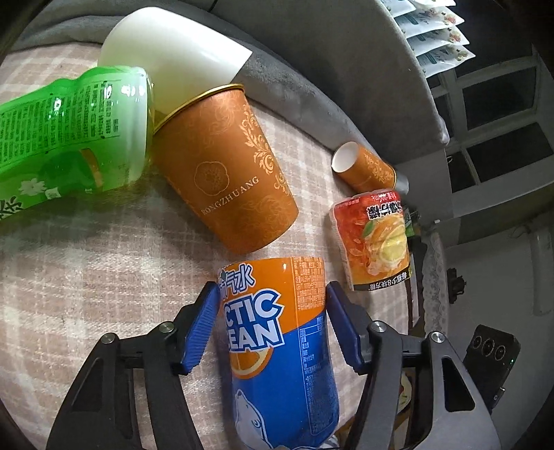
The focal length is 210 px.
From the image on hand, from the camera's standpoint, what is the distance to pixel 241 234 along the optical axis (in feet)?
0.366

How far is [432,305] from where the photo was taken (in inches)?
31.54

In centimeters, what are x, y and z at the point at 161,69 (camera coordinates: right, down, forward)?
(-6.0, -8.7, 7.8)

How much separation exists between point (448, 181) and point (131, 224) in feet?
2.448

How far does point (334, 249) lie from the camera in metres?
0.234

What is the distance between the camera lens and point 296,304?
0.306 feet

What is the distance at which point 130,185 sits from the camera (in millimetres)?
107

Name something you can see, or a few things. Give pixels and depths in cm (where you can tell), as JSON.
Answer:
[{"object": "orange paper cup", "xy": [224, 165], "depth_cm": 9.2}, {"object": "pink checked blanket", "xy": [87, 277]}, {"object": "white cup", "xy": [176, 55]}, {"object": "grey cushion", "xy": [311, 69], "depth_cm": 20.6}, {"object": "orange-and-blue Arctic Ocean bottle", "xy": [280, 346], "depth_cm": 8.6}, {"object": "green bottle", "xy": [65, 138]}]

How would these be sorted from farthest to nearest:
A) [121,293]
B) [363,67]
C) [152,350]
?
[363,67]
[121,293]
[152,350]

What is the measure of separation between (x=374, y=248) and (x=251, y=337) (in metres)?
0.144

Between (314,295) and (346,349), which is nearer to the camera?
(346,349)

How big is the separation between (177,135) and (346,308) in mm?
110

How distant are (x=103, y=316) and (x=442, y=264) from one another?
1219 mm

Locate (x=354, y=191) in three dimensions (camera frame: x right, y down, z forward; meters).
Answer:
(0.124, -0.059, 0.305)

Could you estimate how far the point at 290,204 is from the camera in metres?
0.119

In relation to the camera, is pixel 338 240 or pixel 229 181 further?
pixel 338 240

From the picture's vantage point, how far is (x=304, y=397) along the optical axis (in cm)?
7.6

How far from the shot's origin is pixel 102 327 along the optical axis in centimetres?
7.6
